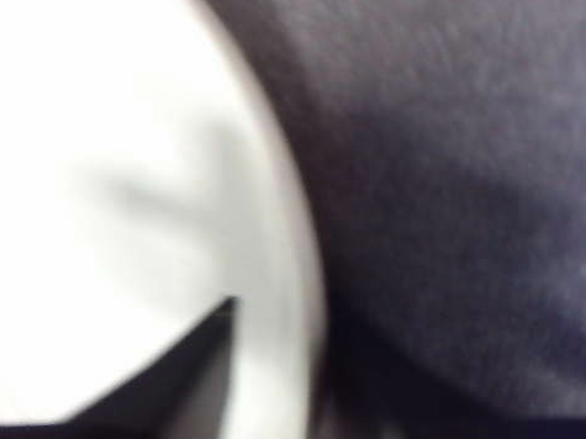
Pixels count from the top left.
The plate at <62, 149> is how far from the spot at <107, 83>? Measure in cm.
Answer:
3.0 cm.
Now determine: the plate at <62, 149> or the spot at <579, 355>, which is farther from the camera?
Answer:
The plate at <62, 149>.
Compute the depth of the spot at <144, 327> in camera coordinates. Measure in cm.
Answer:
16.4 cm.
How far is the spot at <107, 83> from me, looking through this camera? Measure in cm.
Answer:
14.7 cm.
The spot at <117, 168> — depth? Measure in cm.
Answer:
15.3 cm.
